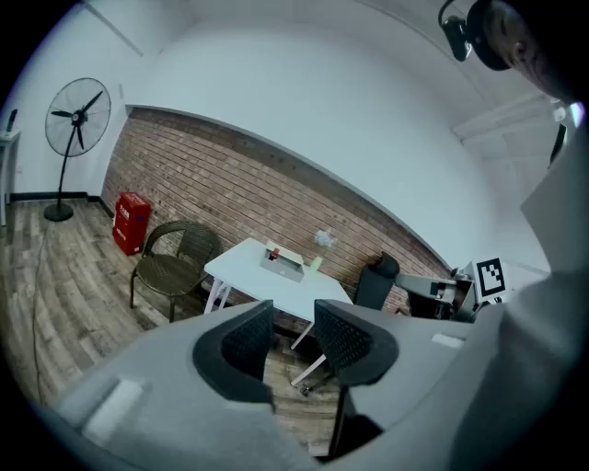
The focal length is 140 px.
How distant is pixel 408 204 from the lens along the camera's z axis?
0.993 metres

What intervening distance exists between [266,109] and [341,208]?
954mm

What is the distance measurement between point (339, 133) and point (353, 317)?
45.05 inches

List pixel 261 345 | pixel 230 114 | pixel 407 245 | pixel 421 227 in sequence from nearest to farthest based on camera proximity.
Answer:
pixel 261 345
pixel 230 114
pixel 421 227
pixel 407 245

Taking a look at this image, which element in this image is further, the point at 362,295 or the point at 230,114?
the point at 362,295

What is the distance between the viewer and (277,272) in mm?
755

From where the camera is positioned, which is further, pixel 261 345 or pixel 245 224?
pixel 245 224

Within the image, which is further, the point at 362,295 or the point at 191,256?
the point at 362,295

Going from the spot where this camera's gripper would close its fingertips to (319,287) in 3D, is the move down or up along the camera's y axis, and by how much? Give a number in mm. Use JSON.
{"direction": "down", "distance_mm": 307}

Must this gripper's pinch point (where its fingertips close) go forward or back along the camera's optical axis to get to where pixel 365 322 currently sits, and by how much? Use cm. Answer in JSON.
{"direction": "back", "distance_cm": 4.3}

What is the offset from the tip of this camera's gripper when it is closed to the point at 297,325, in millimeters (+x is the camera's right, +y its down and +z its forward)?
(26, 905, 1195)

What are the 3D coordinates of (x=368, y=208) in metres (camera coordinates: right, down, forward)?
(0.650, -0.227, 1.124)

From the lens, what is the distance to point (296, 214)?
1085mm

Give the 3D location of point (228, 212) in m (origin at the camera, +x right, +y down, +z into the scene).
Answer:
(-0.522, -0.169, 1.037)

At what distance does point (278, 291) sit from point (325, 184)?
2.823 ft

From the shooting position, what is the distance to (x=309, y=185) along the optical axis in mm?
1055

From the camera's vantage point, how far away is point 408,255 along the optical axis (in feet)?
4.096

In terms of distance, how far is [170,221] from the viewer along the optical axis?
100.0 cm

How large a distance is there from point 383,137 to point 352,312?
1.341 m

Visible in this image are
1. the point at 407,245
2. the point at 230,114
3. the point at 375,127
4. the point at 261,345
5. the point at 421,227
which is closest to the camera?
the point at 261,345

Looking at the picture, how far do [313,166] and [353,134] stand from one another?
410mm

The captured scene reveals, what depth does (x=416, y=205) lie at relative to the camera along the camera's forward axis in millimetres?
1001

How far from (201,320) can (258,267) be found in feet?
2.343

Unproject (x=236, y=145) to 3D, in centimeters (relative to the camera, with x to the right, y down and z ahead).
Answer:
(-46.5, -70.7, 95.1)

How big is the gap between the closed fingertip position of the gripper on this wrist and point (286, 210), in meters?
0.995

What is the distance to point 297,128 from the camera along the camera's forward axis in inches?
32.72

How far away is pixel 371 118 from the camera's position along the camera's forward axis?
0.841 m
